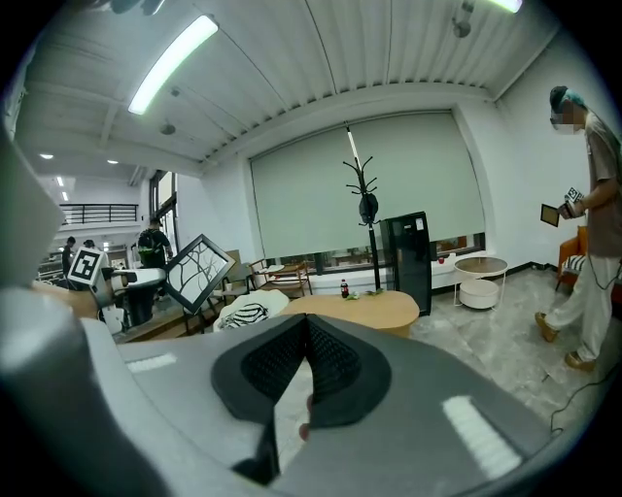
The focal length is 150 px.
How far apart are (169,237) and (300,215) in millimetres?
4577

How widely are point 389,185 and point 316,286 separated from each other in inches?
66.12

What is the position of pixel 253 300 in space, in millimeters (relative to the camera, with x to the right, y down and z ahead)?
(-652, 709, 1652)

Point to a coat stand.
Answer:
(375, 258)

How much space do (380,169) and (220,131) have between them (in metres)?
2.48

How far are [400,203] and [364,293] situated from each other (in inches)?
51.31

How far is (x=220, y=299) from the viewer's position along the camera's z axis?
2.12 m

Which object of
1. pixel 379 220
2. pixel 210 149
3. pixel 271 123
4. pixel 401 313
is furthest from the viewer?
pixel 210 149

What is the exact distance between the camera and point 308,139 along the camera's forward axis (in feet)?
6.57

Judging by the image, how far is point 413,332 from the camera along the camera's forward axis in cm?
105.3

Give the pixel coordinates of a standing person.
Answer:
(595,233)

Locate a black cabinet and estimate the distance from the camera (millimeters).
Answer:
(406, 254), 1240 millimeters

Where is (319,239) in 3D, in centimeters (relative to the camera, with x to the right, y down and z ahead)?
(17.3, -3.8, 210.6)

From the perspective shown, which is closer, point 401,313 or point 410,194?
point 401,313

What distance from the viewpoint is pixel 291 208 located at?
220.0 centimetres

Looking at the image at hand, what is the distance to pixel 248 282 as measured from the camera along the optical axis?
1.86 meters

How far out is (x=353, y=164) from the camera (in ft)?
6.07

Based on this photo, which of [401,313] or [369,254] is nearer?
[401,313]

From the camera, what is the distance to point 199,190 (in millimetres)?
2599

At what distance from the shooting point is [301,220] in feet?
7.10
